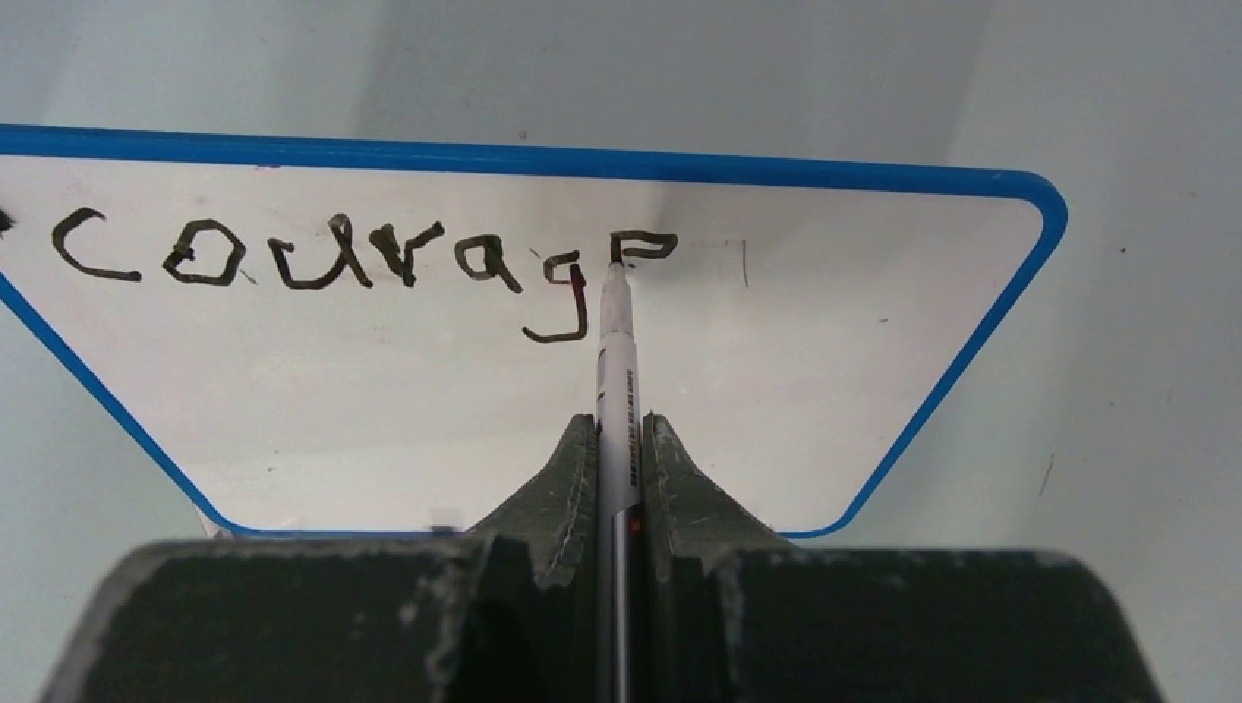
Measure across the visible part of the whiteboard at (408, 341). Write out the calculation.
True size ~ 30.2 cm
Edges: (28, 326), (966, 364)
Apparent size = sqrt((966 - 28)**2 + (364 - 326)**2) = 939 px
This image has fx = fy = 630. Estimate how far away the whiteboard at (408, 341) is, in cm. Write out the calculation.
Distance from the camera = focal length * true size / apparent size = 630 * 30.2 / 939 = 20.3 cm
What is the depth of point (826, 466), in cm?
26.6
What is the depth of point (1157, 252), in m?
0.344
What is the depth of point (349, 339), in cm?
19.4
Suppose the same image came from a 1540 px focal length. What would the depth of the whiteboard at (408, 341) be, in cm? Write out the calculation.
Distance from the camera = focal length * true size / apparent size = 1540 * 30.2 / 939 = 49.5 cm
